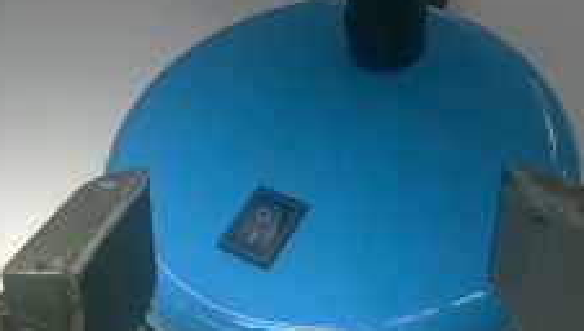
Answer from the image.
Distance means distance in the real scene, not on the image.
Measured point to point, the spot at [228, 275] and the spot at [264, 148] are 1.6 inches apart.
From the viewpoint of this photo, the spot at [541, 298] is 3.4 inches away.
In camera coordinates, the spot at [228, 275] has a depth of 5.5 inches.
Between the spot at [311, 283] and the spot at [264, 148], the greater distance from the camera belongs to the spot at [264, 148].
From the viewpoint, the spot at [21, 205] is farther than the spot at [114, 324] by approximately 4.5 inches.
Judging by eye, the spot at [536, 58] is 8.0 inches from the camera.
